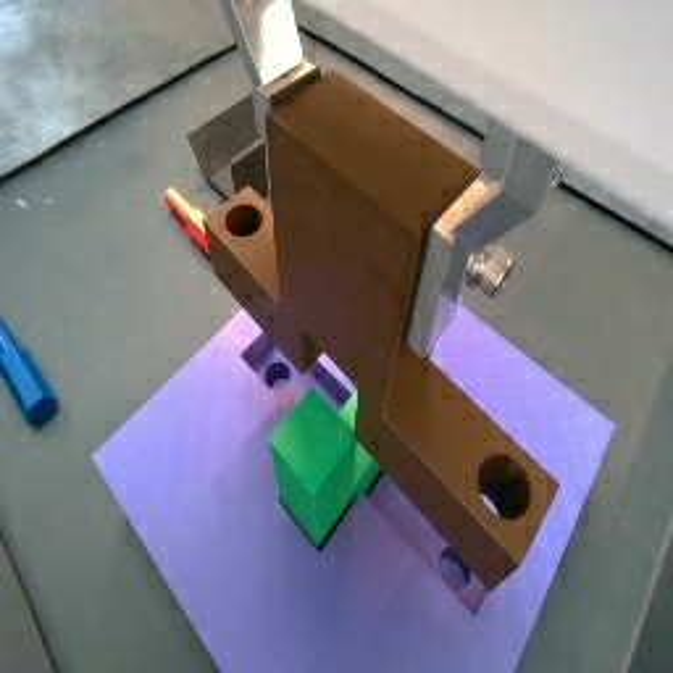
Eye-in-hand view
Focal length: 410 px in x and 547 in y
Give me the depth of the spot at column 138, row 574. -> 26.8 centimeters
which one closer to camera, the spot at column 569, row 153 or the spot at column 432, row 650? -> The spot at column 569, row 153
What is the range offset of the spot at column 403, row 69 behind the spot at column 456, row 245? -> 44.1 centimeters
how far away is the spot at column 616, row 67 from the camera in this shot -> 5.4 centimeters
